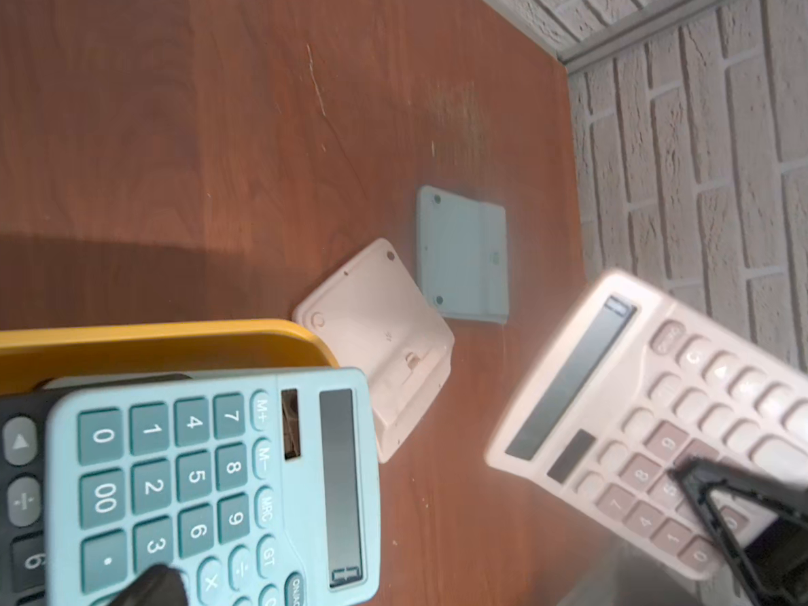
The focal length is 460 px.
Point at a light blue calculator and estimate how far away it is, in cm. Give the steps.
Location: (217, 477)
Edges: (47, 543), (379, 528)
Size in the image = √((379 − 47)² + (543 − 528)²) = 332 px
Actual size ≈ 14.8 cm
Depth = focal length × actual size / size in the image = 460 × 14.8 / 332 = 20.5 cm
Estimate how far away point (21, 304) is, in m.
0.228
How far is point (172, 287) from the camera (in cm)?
28.0
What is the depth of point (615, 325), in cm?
24.3
